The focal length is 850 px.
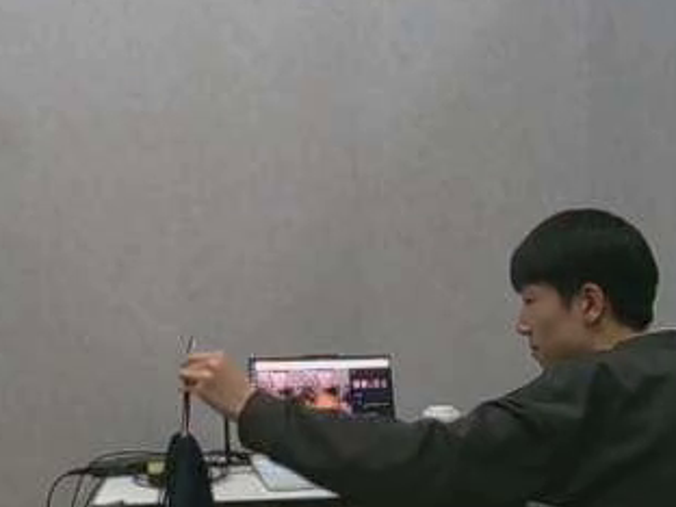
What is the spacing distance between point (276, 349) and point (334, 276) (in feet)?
0.796

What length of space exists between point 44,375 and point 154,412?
29.1cm

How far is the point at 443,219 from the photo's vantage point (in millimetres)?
2254

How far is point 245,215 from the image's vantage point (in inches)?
85.61

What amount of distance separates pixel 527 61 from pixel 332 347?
36.11 inches

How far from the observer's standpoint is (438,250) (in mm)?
2246

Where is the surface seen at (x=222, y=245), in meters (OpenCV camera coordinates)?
(-0.297, -0.017, 2.160)

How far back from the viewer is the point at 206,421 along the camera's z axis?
2056mm

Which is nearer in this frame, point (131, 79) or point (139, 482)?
point (139, 482)

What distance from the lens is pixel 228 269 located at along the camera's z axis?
2.157m

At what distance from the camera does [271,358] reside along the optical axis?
197.4 cm

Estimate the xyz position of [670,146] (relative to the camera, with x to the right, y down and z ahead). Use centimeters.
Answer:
(73.5, -23.4, 194.5)

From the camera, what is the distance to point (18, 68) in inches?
83.18

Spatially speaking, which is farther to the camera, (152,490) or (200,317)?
(200,317)

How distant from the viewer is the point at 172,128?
2.161 meters

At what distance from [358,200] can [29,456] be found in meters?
1.059

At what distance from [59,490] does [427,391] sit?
0.975 metres

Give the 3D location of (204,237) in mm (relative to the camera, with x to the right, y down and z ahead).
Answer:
(-340, -39, 2154)

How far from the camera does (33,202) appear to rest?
2094mm

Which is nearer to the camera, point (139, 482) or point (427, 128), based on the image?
point (139, 482)

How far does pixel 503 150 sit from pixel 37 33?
4.037 feet
